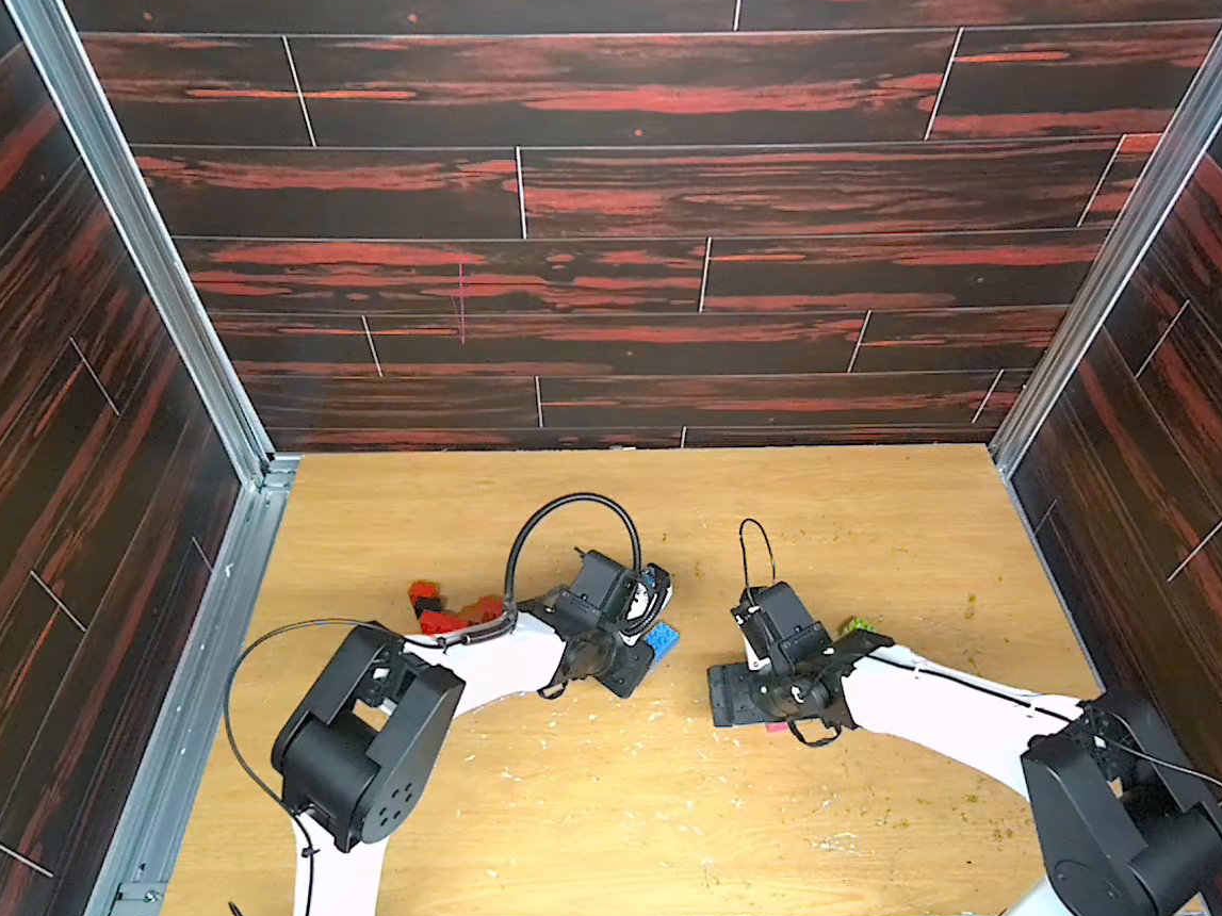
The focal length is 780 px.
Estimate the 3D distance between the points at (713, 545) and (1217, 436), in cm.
58.5
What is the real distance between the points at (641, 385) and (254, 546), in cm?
62.2
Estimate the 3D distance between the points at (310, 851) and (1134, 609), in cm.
97.5
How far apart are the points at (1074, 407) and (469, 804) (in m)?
0.970
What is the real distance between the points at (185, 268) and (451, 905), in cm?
83.5
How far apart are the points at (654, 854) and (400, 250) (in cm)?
77.4
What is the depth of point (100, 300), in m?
0.885
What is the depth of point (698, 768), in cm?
91.5
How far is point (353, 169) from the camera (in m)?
0.889
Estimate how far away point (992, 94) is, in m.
0.827
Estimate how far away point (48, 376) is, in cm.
79.7
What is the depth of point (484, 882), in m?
0.839
